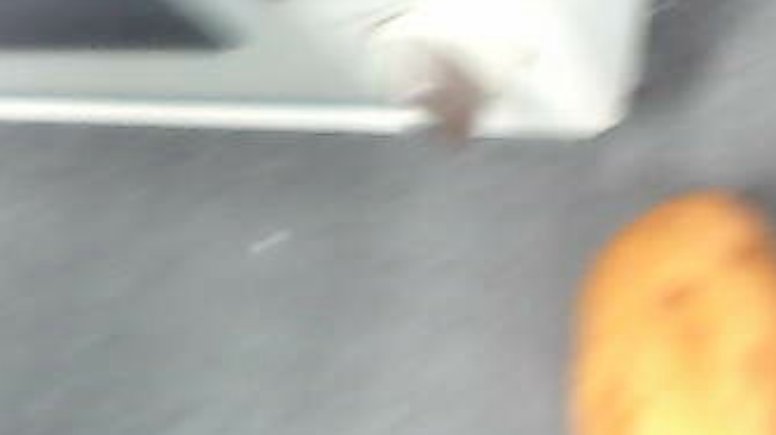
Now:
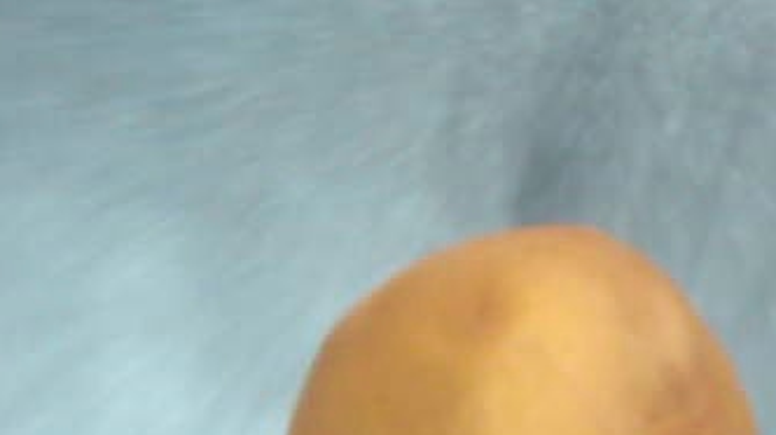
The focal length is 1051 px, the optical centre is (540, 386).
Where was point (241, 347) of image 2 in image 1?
[499, 413]
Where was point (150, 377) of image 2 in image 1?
[445, 433]
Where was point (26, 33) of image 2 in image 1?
[402, 245]
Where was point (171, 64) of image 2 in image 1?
[476, 256]
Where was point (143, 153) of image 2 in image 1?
[456, 304]
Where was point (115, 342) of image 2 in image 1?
[428, 412]
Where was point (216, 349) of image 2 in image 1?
[485, 415]
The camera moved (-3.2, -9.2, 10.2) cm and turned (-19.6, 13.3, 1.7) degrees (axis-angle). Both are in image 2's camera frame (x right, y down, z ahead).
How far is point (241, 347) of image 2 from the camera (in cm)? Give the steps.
Same point in image 1: (499, 413)
Lens distortion: small
Corrected for the turn = (499, 413) rotated by (19.6, -13.3, -1.7) degrees = (232, 39)
Disparity in y = 39 - 347 = -308 px
Pixels from centre = 39 - 386 = -347 px
Depth = (focal length * move down - pixels from centre * move ahead) / disparity = (1051 * (-9.2) - (-347) * 10.2) / (-308) = (-9669.2 - (-3539.4)) / (-308) = -6129.8 / (-308) = 19.9 cm
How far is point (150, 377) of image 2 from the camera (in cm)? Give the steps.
Same point in image 1: (445, 433)
Lens distortion: small
Corrected for the turn = (445, 433) rotated by (19.6, -13.3, -1.7) degrees = (172, 62)
Disparity in y = 62 - 377 = -315 px
Pixels from centre = 62 - 386 = -324 px
Depth = (focal length * move down - pixels from centre * move ahead) / disparity = (1051 * (-9.2) - (-324) * 10.2) / (-315) = (-9669.2 - (-3304.8)) / (-315) = -6364.4 / (-315) = 20.2 cm
